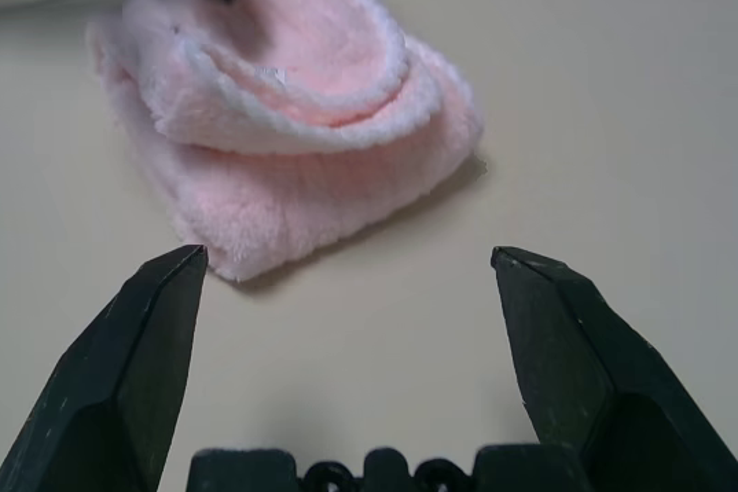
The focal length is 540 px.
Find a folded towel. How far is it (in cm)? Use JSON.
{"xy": [285, 136], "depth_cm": 18.7}
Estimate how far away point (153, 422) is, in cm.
8.9
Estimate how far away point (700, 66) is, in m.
0.305
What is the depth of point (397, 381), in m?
0.173
